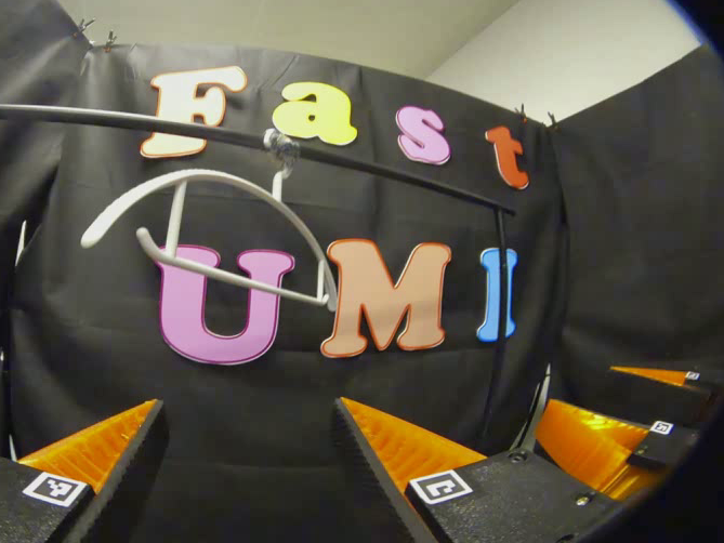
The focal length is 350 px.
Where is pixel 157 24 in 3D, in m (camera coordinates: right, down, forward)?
(-1.044, -1.673, 1.262)

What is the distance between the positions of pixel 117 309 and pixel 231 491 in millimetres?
543

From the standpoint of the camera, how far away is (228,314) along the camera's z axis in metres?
0.658

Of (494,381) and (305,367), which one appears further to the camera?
(305,367)

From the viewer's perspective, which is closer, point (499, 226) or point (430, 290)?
point (499, 226)

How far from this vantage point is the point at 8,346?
422 mm

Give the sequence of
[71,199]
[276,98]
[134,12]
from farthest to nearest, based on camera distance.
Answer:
[134,12], [276,98], [71,199]

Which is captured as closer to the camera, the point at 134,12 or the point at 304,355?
the point at 304,355

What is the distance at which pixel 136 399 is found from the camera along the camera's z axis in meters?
0.549

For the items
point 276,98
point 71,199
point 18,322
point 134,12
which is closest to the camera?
point 18,322

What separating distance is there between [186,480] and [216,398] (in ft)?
0.834

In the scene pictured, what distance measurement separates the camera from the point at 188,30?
4.563 feet

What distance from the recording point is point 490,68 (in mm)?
1590

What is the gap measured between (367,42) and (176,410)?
2319 mm

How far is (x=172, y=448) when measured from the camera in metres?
0.565

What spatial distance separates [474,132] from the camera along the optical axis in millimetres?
1052

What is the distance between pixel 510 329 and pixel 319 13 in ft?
6.500

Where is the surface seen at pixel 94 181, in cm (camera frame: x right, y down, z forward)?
(-57.9, -22.9, 57.1)

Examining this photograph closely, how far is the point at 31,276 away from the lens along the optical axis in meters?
0.470

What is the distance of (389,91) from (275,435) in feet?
3.623

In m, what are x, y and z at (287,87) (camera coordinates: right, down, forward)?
(-0.169, -0.572, 0.809)

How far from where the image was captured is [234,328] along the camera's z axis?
658mm

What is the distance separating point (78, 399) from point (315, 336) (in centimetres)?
53.3
